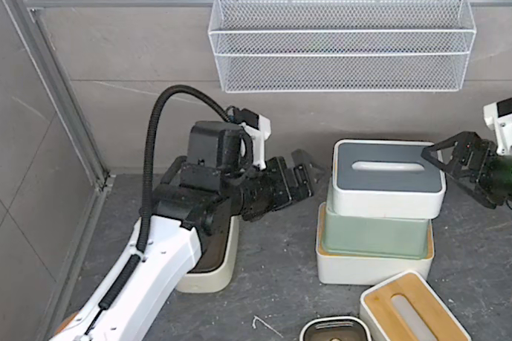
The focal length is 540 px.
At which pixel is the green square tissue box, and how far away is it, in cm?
(368, 236), 104.9 cm
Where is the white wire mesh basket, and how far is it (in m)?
(282, 50), 1.024 m
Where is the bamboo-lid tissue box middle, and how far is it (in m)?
(403, 316), 0.975 m
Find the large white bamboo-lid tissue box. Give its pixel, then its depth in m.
(345, 270), 0.995 m
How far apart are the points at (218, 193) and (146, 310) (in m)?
0.176
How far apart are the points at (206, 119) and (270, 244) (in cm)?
44.2
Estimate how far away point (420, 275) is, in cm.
98.7
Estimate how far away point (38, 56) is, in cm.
100.0
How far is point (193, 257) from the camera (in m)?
0.578
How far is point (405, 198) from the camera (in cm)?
87.3
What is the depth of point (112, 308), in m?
0.488
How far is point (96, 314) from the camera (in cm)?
47.4
